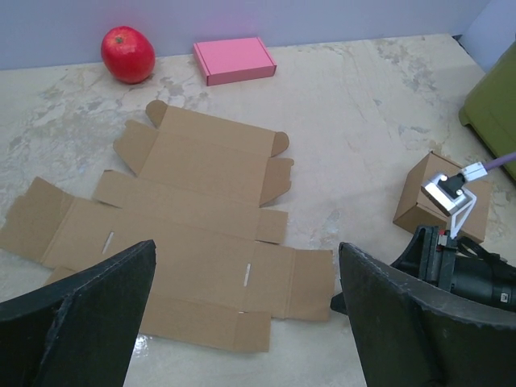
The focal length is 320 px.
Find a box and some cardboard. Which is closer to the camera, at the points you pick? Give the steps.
Box: pixel (235, 60), depth ≈ 54.6 cm
Cardboard: pixel (201, 153), depth ≈ 46.8 cm
Depths: 46.8 < 54.6
Answer: cardboard
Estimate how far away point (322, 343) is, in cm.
37.2
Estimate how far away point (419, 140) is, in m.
0.569
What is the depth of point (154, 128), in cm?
47.2
